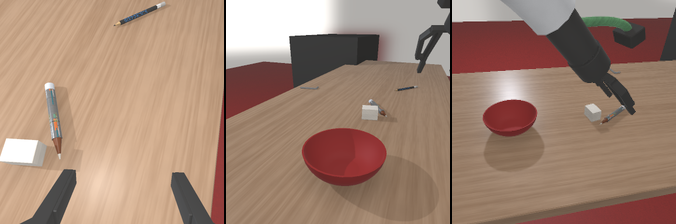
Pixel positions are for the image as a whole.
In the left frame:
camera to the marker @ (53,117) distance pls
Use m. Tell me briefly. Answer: The marker @ (53,117) is at a depth of 0.288 m.
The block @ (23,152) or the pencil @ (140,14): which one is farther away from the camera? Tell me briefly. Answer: Of the block @ (23,152) and the pencil @ (140,14), the one sitting further away is the pencil.
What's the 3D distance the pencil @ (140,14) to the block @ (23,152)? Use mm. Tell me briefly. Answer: A straight line from the pencil @ (140,14) to the block @ (23,152) would be 343 mm long.
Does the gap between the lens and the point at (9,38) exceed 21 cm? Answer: Yes
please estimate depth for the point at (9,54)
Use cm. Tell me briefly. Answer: The range from the camera to the point at (9,54) is 36.3 cm.
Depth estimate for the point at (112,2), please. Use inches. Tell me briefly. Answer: The camera sees the point at (112,2) at a depth of 16.2 in.
